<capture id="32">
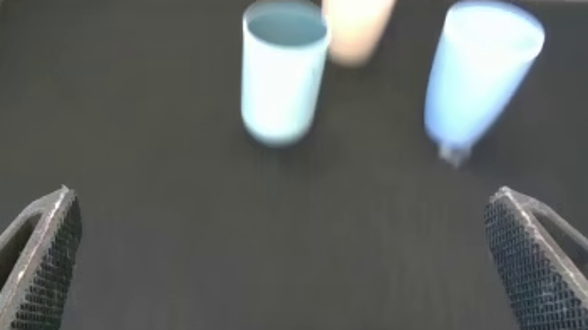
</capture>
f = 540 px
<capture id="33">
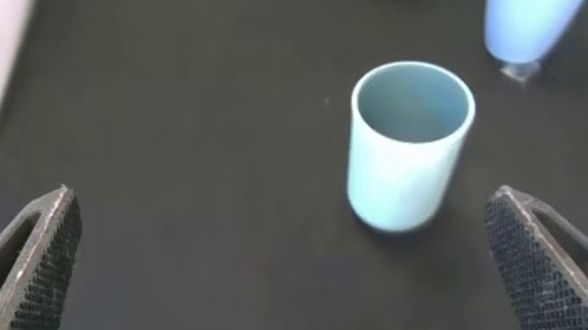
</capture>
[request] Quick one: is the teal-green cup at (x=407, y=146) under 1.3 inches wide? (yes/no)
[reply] no
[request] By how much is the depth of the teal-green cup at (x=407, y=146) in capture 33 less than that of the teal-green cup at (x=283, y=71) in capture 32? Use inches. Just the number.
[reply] 4.7
